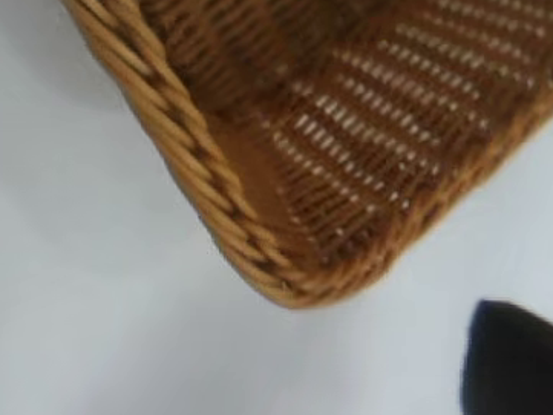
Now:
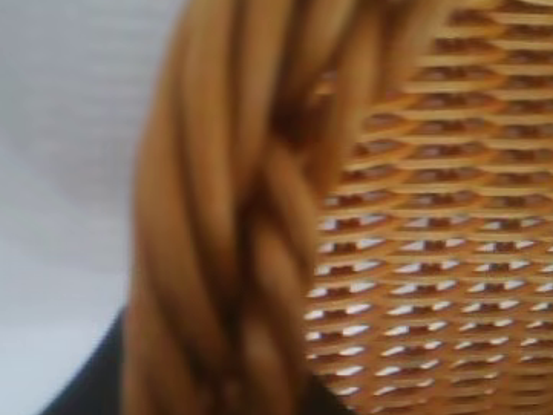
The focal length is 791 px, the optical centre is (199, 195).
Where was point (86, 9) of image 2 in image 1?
out of view
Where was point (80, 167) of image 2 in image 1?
out of view
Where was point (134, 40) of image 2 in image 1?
out of view
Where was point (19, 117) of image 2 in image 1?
out of view
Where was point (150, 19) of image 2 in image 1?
out of view
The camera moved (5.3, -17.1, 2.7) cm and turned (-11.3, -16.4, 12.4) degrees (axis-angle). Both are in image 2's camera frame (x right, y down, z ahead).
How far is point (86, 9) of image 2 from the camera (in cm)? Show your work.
Same point in image 1: out of view, so can't triangulate
Depth ~ 20.3 cm
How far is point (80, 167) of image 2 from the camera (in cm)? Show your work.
Same point in image 1: out of view, so can't triangulate
Depth ~ 21.8 cm
